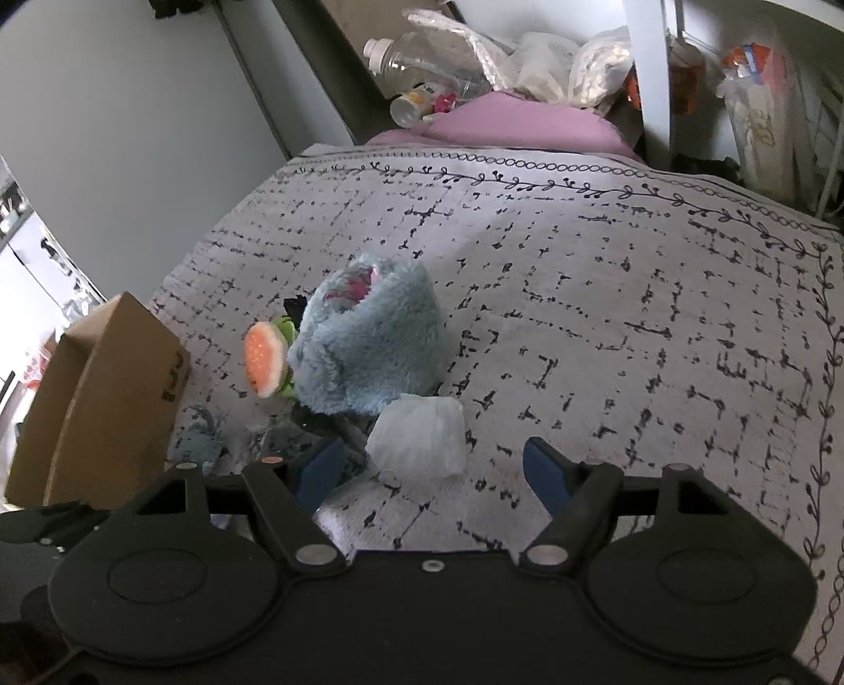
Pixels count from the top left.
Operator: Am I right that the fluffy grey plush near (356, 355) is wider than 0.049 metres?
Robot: Yes
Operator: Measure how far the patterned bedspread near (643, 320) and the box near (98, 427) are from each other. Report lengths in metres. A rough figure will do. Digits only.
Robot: 0.38
